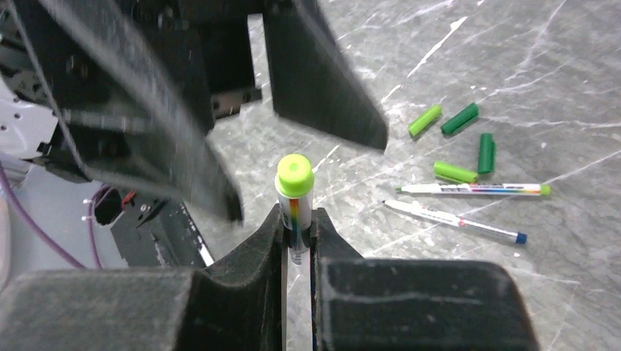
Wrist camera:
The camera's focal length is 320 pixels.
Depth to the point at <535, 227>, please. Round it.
28 cm
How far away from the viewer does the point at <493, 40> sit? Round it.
36 cm
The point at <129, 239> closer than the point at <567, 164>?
No
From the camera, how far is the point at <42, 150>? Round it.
37 cm
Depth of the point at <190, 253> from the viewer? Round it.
42 cm
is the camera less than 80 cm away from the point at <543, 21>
Yes
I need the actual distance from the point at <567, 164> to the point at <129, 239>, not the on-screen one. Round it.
56 cm
